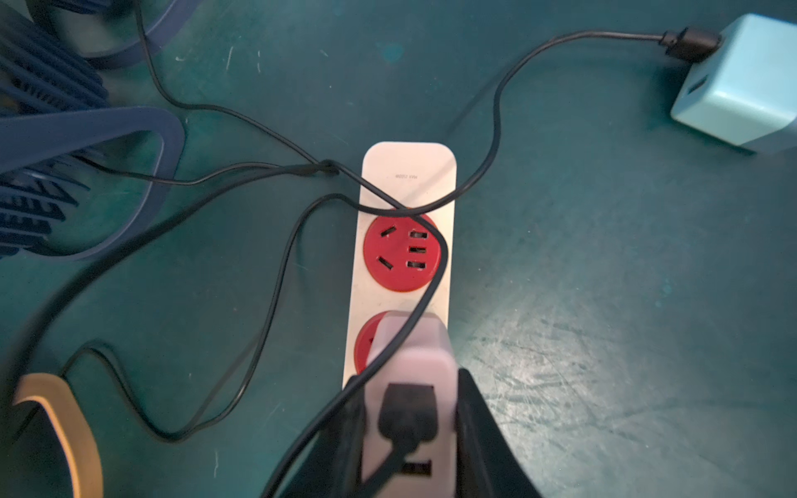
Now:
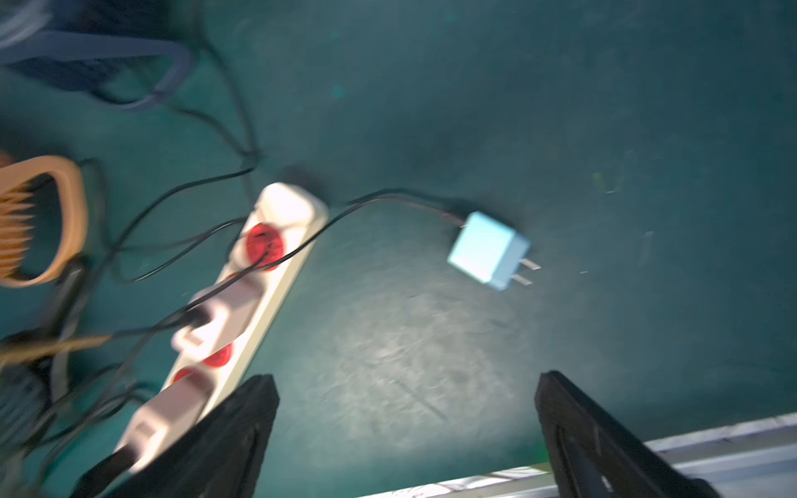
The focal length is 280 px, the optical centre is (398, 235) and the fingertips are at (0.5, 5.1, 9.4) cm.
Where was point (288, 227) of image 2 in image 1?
[429, 185]
